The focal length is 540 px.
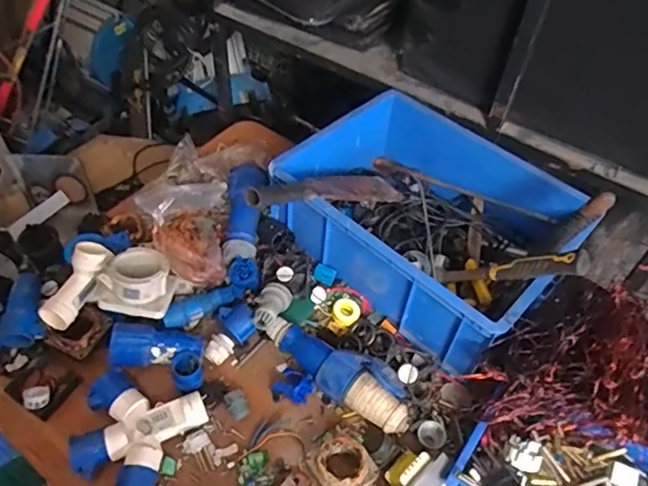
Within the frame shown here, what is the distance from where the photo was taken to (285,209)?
3.360 ft

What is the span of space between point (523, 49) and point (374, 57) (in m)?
0.38

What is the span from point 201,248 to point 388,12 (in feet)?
2.37

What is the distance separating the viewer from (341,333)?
941 mm

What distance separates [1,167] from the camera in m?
1.48

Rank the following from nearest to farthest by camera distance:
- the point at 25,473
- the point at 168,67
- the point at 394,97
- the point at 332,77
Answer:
the point at 394,97
the point at 25,473
the point at 168,67
the point at 332,77

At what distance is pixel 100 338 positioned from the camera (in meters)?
0.89

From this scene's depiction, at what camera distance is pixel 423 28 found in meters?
1.09

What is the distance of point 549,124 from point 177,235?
73.2 centimetres

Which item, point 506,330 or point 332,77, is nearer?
point 506,330

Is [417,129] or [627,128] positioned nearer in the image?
[627,128]

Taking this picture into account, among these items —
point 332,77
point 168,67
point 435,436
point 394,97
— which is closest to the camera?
point 435,436

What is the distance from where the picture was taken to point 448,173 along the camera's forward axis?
3.804 feet

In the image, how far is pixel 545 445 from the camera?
0.76 meters

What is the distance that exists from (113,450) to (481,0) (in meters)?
0.94

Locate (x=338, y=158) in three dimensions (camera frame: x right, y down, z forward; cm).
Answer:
(2.9, -17.1, 110.3)

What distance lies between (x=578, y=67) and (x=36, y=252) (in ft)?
3.33

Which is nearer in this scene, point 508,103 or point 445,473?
point 445,473

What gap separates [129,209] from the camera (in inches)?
42.07

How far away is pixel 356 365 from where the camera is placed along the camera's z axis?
2.755 ft

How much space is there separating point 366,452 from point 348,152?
1.934 feet

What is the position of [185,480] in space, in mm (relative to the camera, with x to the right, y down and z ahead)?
(-201, 345, 790)

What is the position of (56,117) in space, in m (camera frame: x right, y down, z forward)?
(-0.873, -0.410, 1.775)
